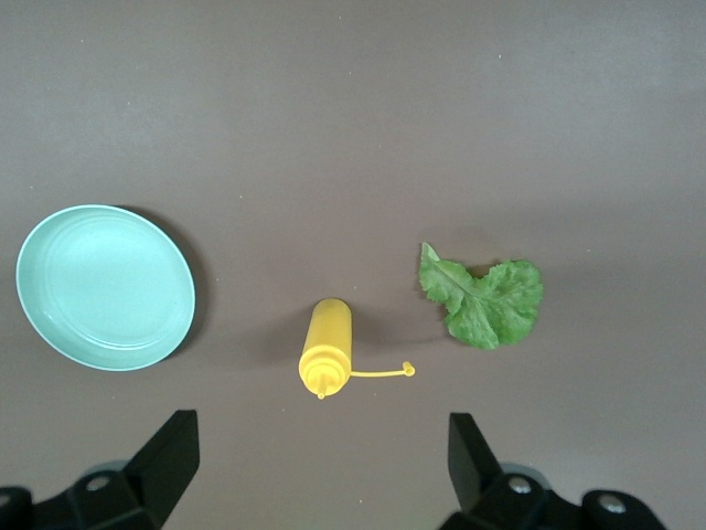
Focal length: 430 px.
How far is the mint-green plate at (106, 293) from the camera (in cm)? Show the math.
Actual size ≈ 19.6 cm
Edges: (18, 288), (193, 288)
Size in the image = 193 - 18 = 175 px
Distance = focal length × actual size / size in the image = 430 × 19.6 / 175 = 48.2 cm
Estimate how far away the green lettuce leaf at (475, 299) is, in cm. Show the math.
Actual size ≈ 13.9 cm
Edges: (425, 291), (536, 310)
Size in the image = √((536 - 425)² + (310 - 291)²) = 113 px
Distance = focal length × actual size / size in the image = 430 × 13.9 / 113 = 52.9 cm
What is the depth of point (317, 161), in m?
0.471
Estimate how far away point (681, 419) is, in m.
0.568
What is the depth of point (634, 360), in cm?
54.3
